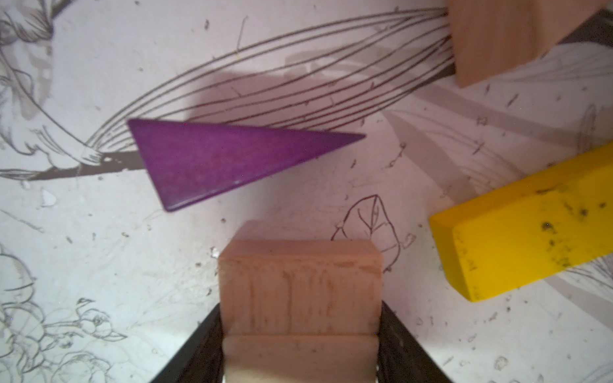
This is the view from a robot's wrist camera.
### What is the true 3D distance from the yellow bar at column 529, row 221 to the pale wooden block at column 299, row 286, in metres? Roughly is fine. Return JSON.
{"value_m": 0.08}

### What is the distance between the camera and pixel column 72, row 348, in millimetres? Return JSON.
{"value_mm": 99}

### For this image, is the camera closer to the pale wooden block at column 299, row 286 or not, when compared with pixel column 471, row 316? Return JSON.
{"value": true}

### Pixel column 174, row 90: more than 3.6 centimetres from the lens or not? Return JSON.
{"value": true}

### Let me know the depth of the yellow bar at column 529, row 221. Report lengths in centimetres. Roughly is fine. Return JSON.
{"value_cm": 8}

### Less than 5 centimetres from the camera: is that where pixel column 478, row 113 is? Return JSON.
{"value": false}

